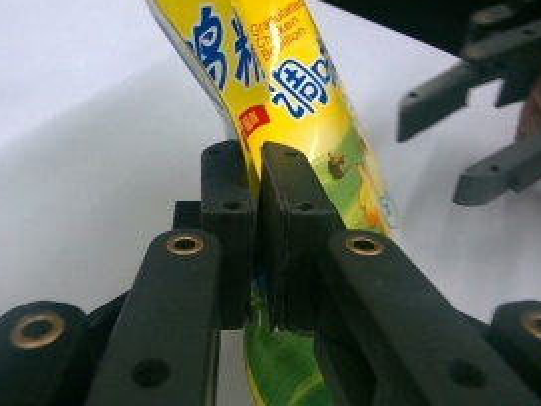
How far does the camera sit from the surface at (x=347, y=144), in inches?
about 5.1 inches
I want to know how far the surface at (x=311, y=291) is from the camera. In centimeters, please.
about 8.9 centimeters
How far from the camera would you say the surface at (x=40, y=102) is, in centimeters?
about 24.3 centimeters
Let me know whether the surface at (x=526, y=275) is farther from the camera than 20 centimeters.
yes
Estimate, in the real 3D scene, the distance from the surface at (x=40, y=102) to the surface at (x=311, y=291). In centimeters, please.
about 22.6 centimeters
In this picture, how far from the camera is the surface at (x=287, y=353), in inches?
about 4.0 inches
